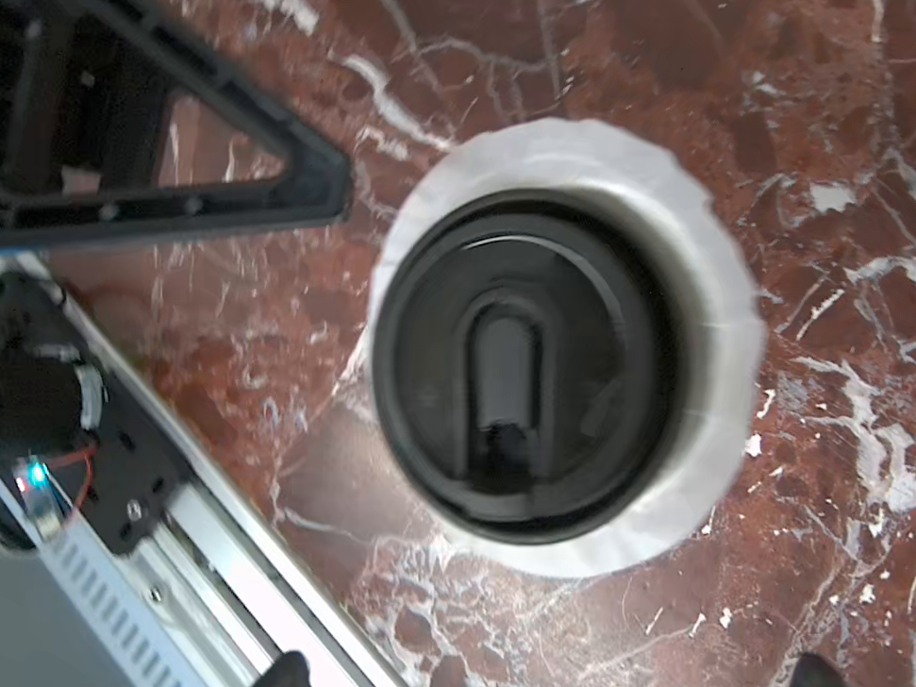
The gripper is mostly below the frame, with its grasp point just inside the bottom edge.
The black round lid within 20 cm of the fingers' ends? Return JSON.
Answer: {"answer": true}
